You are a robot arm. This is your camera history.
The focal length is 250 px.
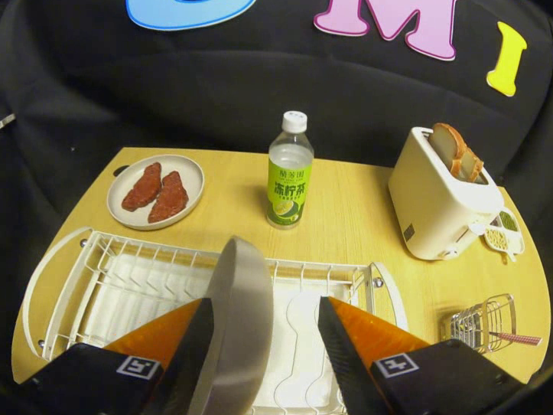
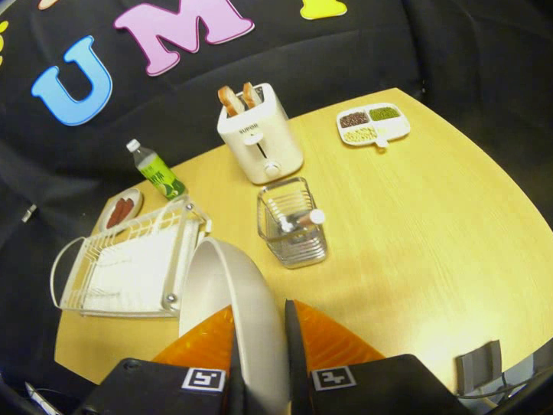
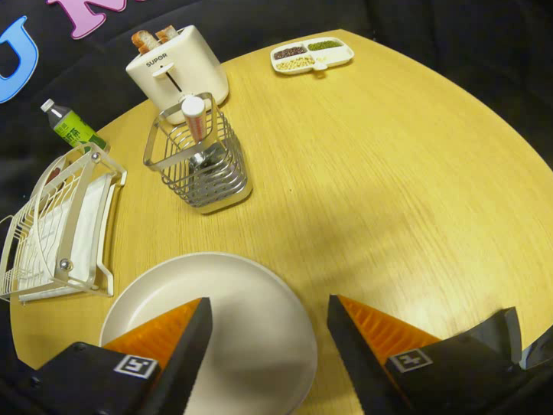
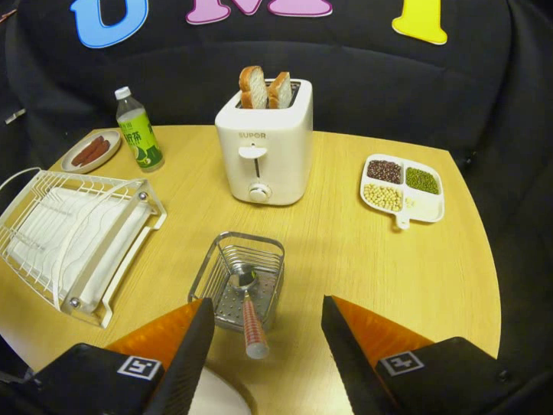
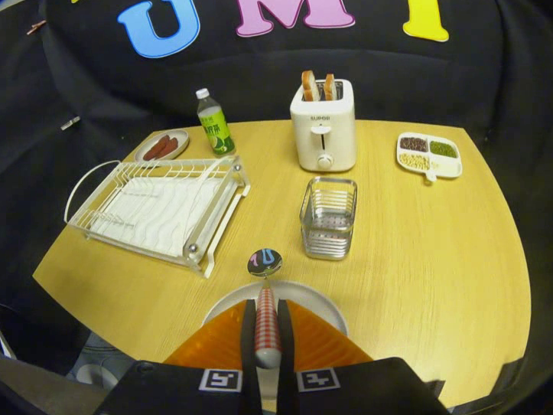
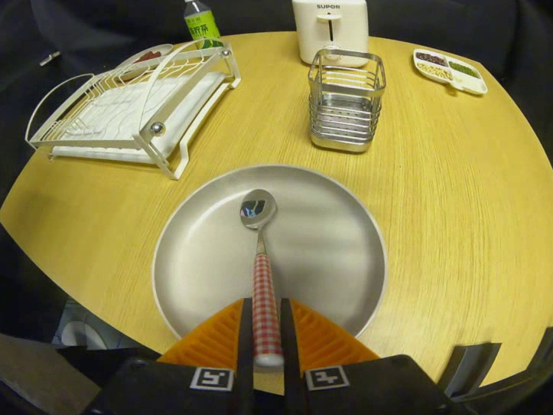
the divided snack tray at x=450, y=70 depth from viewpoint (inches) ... 12.2
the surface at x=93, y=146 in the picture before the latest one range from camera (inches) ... 33.5
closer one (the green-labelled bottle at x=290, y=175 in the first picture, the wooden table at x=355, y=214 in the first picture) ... green-labelled bottle
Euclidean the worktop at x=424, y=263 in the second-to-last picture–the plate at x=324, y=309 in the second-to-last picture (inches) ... 6.6
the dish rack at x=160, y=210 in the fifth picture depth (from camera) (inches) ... 19.7
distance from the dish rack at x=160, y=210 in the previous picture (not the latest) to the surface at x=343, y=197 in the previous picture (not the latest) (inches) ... 14.8
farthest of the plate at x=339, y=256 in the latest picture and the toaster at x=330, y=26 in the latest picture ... toaster
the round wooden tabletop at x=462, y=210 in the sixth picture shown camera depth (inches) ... 8.0
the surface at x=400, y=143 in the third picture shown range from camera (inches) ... 9.2
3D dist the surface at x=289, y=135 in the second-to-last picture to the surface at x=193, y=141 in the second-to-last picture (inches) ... 12.3
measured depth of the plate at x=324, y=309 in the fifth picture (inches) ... 11.5
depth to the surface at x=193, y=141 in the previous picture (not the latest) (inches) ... 29.1
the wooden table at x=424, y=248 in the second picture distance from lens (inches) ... 11.3
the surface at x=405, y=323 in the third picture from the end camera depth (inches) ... 9.5
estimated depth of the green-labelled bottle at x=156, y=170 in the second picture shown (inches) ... 20.7
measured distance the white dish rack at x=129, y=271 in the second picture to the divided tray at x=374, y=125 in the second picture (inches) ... 25.1
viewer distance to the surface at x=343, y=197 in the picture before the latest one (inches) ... 14.6
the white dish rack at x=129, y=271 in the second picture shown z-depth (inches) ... 18.4
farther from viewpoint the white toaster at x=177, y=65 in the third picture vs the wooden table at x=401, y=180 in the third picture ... white toaster
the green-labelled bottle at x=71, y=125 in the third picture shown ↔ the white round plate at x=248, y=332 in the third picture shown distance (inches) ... 20.6
